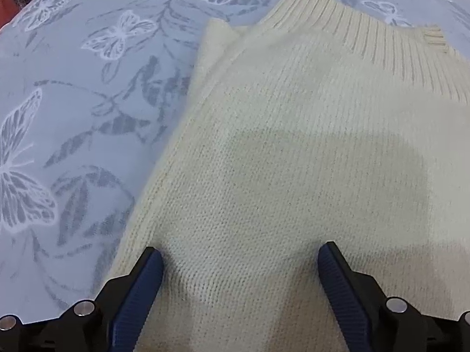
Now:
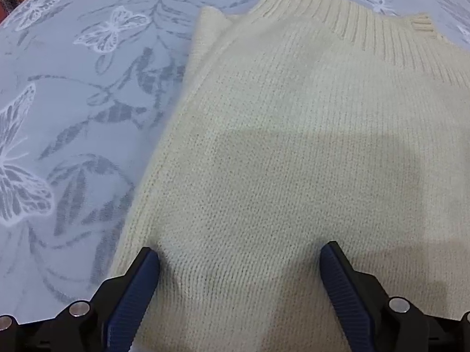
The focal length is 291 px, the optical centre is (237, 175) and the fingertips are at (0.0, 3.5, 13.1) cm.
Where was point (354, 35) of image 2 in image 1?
[364, 48]
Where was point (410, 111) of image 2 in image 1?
[416, 129]
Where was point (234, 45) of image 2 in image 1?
[242, 56]
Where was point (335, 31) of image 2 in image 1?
[345, 44]
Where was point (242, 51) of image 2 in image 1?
[251, 63]
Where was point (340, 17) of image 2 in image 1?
[350, 29]
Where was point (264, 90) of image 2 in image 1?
[271, 104]
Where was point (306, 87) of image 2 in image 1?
[313, 101]
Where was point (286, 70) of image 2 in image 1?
[294, 84]
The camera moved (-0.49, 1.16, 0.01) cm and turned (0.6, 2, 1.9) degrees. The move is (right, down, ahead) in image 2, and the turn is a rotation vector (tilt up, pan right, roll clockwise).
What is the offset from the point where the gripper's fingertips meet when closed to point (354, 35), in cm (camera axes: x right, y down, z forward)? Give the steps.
In image 1: (364, 48)
Lens distortion: too large to triangulate
Depth by eye ≈ 16.9 cm
Right of the camera ≈ 8.0 cm
Down from the camera ≈ -9.5 cm
From the fingertips = (right, down, depth) − fingertips = (8.0, -9.5, 16.9) − (0.0, 3.5, 13.1) = (8.0, -13.0, 3.8) cm
Would closing now pinch that exact spot? no
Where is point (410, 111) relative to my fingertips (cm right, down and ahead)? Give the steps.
In image 1: (416, 129)
Lens distortion: too large to triangulate
Depth by eye ≈ 14.1 cm
Right of the camera ≈ 9.8 cm
Down from the camera ≈ -3.6 cm
From the fingertips = (right, down, depth) − fingertips = (9.8, -3.6, 14.1) − (0.0, 3.5, 13.1) = (9.8, -7.1, 1.0) cm
Would closing now pinch that exact spot? no
